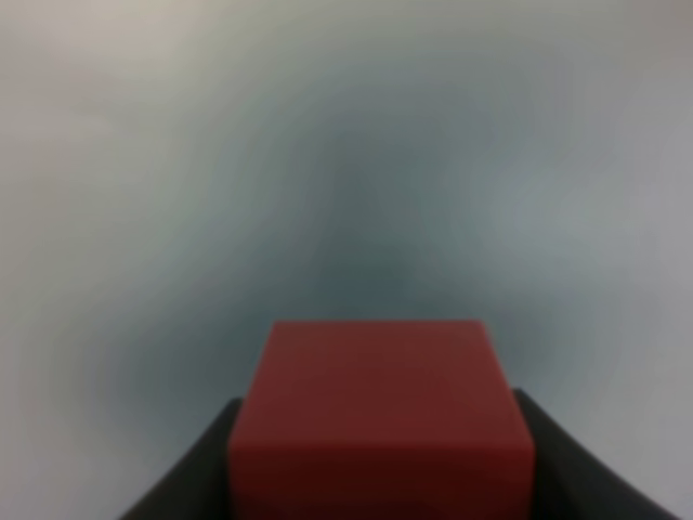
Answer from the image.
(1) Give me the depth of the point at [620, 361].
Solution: I'd say 24.0 centimeters.
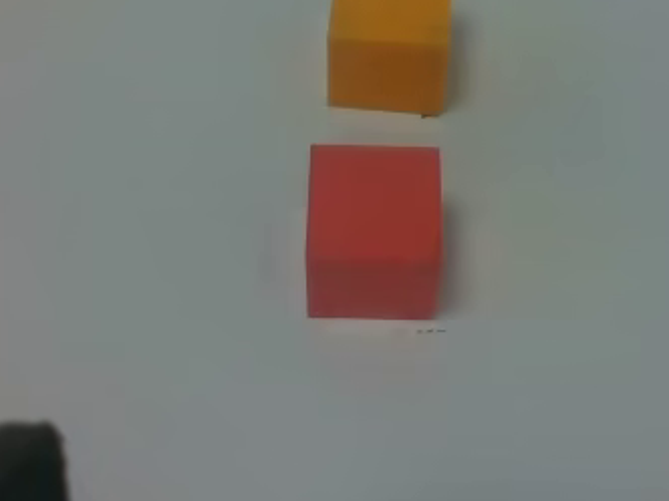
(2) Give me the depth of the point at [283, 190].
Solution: I'd say 41.5 centimeters.
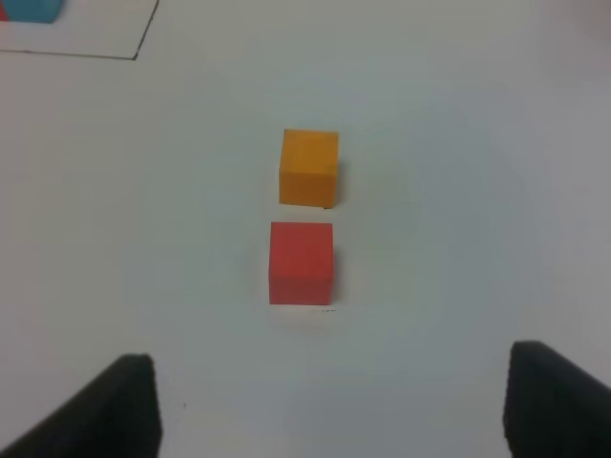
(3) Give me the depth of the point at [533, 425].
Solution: I'd say 10.7 centimeters.
